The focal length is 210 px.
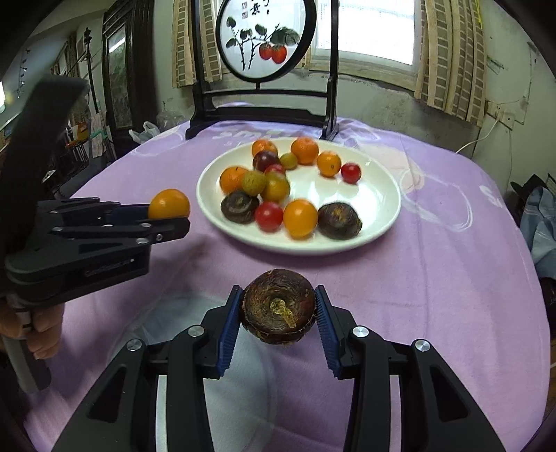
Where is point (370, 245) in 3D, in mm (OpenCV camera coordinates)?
(100, 9, 219)

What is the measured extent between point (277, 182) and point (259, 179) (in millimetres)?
26

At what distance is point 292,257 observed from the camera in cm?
21.0

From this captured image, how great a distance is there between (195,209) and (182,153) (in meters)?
0.208

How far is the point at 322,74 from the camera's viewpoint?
2.606 feet

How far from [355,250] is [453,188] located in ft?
0.871

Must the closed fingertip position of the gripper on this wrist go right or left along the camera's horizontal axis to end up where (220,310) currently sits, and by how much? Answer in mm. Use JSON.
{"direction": "left", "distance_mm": 30}

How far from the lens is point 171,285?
0.187 meters

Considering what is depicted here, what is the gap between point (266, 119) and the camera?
1.474ft

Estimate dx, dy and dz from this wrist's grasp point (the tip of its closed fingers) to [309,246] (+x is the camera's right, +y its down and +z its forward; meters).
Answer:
(0.024, -0.029, 0.042)

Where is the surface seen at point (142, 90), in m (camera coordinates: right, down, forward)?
(-0.954, -1.027, 1.010)

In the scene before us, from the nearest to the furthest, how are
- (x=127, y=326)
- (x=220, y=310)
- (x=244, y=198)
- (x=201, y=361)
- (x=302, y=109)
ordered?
1. (x=201, y=361)
2. (x=220, y=310)
3. (x=127, y=326)
4. (x=244, y=198)
5. (x=302, y=109)

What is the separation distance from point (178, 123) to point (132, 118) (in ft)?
1.240

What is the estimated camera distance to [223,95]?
0.438 metres

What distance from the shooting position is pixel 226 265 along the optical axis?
204 millimetres

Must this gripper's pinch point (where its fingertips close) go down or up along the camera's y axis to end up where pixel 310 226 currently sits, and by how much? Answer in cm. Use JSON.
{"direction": "up", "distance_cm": 4.7}

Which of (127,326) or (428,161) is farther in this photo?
(428,161)

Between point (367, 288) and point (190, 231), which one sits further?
point (190, 231)

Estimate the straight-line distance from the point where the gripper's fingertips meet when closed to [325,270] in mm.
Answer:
82

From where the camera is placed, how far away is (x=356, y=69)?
717 millimetres

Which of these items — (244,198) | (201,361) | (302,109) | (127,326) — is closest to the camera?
(201,361)

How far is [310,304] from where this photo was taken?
0.106 metres

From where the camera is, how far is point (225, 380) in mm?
130

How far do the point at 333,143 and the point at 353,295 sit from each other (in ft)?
0.865

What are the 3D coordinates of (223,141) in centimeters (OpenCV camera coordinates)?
(-11.7, -20.2, 40.9)

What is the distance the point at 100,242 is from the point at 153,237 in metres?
0.051

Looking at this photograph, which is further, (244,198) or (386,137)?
(386,137)
